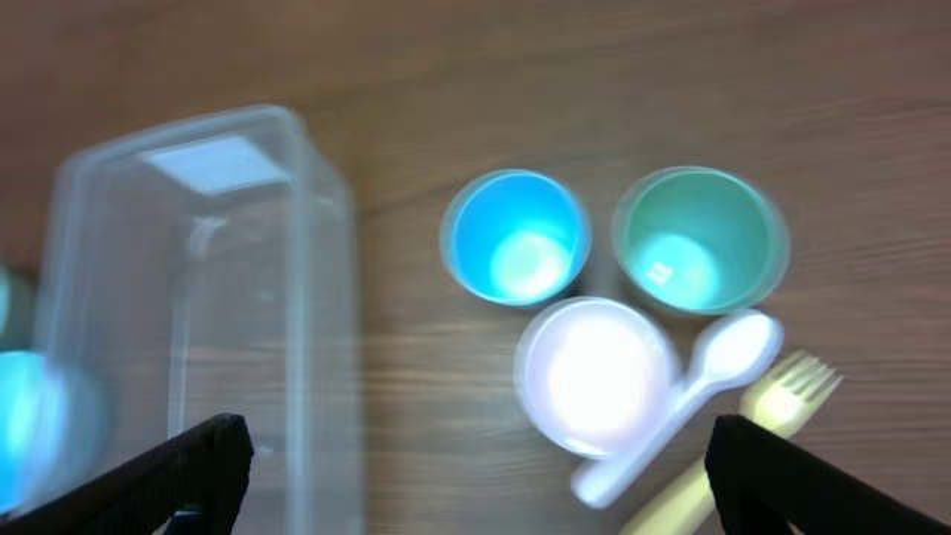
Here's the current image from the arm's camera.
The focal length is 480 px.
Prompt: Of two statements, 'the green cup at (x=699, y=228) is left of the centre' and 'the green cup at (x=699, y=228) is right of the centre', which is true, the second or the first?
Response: The second.

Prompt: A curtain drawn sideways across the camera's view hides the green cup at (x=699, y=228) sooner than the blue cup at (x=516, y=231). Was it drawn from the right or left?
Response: Right.

